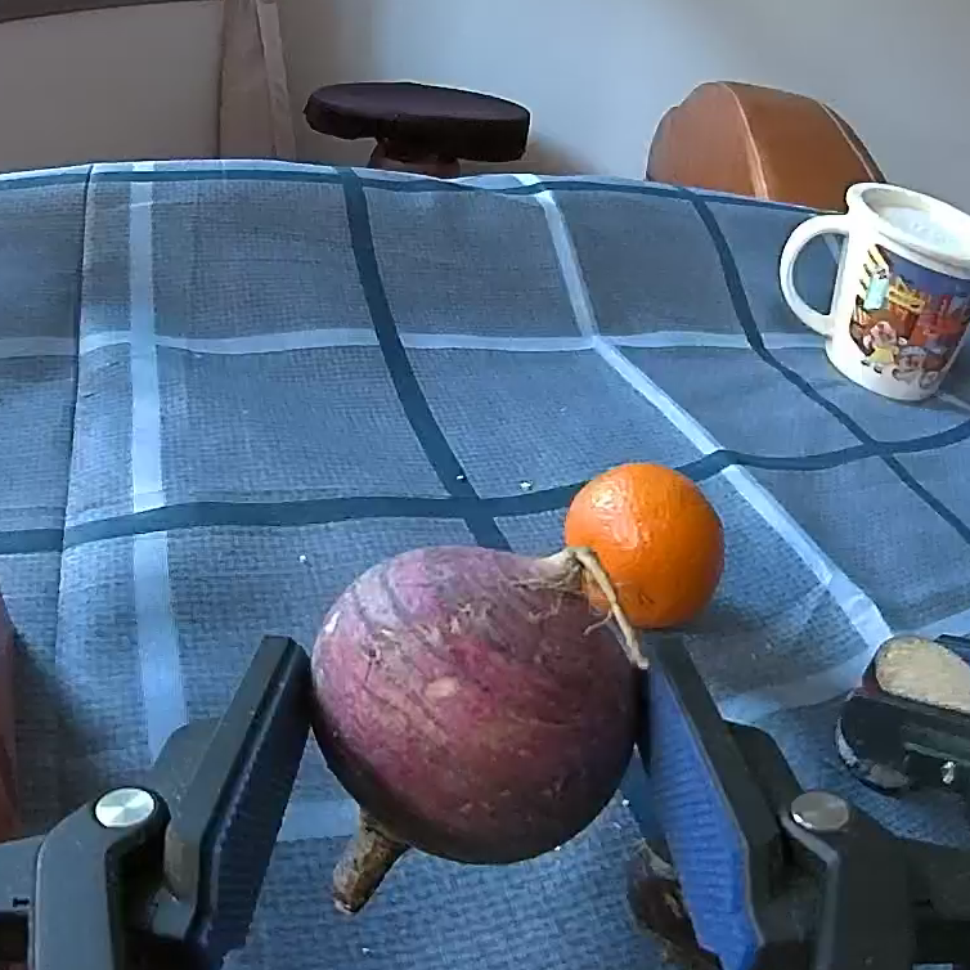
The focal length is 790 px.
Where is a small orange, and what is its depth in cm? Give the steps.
Position in the image: (652, 530)
Edges: (599, 476), (706, 605)
Apparent size = √((706 − 599)² + (605 − 476)²) = 168 px
Actual size ≈ 4.7 cm
Distance from the camera = focal length × actual size ÷ apparent size = 790 × 4.7 ÷ 168 = 22.1 cm
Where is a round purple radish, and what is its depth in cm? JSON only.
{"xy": [474, 687], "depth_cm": 9.6}
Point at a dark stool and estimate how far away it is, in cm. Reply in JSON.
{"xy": [417, 124], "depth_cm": 191.9}
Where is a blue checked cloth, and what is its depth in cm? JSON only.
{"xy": [196, 391], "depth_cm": 28.2}
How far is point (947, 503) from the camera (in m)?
0.309
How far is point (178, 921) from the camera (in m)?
0.065
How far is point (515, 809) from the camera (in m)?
0.095
